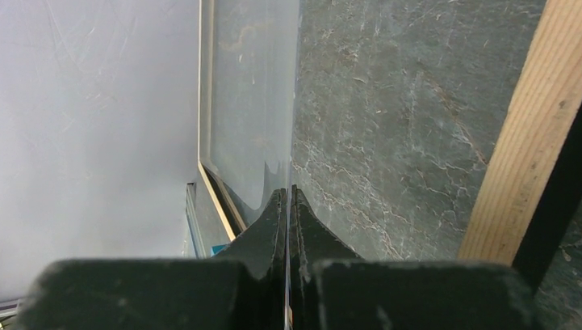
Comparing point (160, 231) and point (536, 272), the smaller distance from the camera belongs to point (536, 272).
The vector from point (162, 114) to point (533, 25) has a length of 62.1 centimeters.
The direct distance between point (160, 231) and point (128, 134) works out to 26.9 centimeters.
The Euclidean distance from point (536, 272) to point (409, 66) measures 8.7 centimeters.
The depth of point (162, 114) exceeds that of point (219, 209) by 24.2 centimeters.
